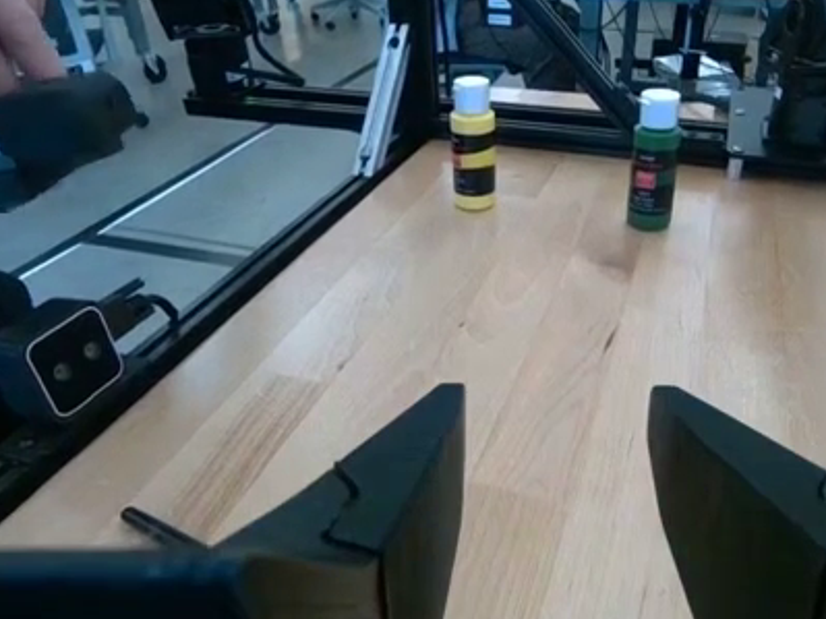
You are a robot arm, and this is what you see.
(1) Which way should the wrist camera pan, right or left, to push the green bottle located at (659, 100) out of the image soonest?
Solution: left
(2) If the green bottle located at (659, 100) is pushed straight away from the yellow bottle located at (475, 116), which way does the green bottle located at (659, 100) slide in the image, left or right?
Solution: right
